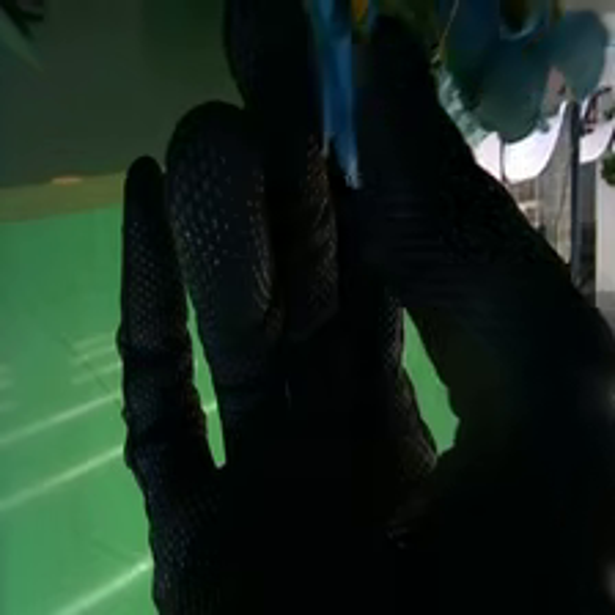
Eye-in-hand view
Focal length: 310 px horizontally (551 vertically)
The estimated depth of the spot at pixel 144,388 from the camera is 0.106 m.
